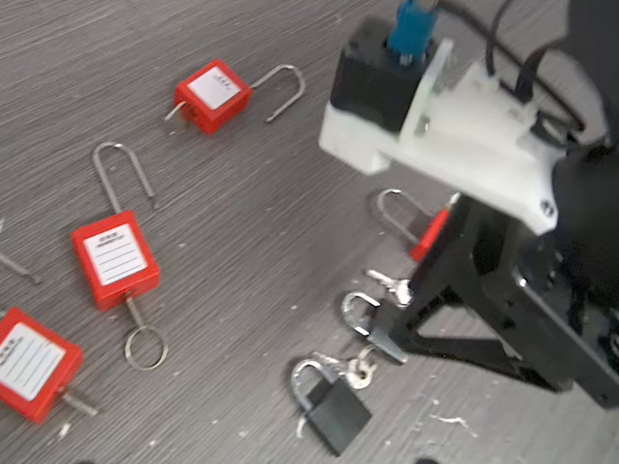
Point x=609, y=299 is 168 millimetres above the table.
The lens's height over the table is 310 millimetres.
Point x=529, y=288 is 167 millimetres above the table.
